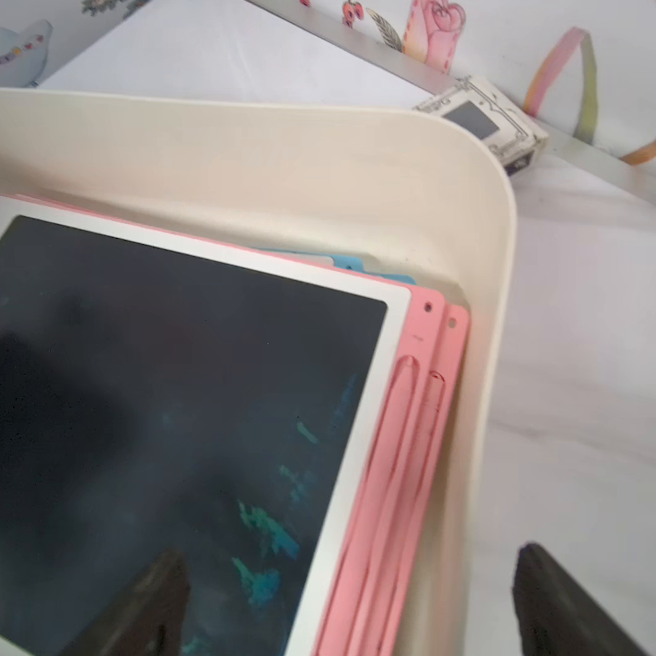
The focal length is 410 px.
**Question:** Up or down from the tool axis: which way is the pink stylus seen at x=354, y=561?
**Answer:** down

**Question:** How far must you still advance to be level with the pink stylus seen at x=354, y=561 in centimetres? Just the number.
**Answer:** 4.1

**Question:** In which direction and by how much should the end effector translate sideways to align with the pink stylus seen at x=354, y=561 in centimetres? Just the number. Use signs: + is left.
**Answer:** -0.2

